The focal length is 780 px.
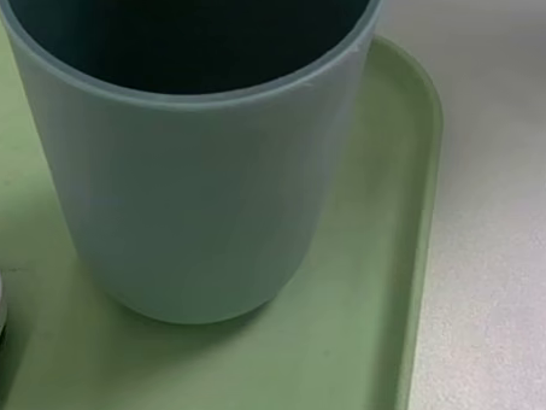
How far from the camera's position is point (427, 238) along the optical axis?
0.231 meters

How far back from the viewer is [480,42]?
0.920 feet

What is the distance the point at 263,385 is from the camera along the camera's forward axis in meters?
0.206

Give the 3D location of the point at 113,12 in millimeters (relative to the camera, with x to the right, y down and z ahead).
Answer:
(-38, -45, 179)

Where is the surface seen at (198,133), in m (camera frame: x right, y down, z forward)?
(-0.012, -0.012, 0.126)

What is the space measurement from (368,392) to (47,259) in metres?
0.096

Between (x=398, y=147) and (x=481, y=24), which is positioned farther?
(x=481, y=24)

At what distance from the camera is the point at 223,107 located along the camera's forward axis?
0.396ft

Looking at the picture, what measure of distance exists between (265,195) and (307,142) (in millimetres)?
15

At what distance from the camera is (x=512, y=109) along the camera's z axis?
0.870ft

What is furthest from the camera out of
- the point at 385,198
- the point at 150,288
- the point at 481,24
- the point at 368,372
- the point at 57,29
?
the point at 481,24

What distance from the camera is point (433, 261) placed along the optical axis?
233 mm

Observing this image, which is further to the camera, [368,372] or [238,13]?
[368,372]

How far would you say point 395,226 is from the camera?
9.28 inches

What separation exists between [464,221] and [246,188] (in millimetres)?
114

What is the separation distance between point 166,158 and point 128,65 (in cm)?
7.1

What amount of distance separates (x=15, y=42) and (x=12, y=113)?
0.127m

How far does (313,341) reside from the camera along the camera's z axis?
0.214 meters

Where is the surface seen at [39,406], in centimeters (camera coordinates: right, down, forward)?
(-6.0, 5.2, 19.6)

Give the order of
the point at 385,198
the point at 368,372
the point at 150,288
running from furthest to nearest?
the point at 385,198 > the point at 368,372 > the point at 150,288

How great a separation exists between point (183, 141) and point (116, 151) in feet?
0.044

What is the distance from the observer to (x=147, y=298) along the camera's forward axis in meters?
0.191

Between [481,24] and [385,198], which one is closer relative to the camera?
[385,198]
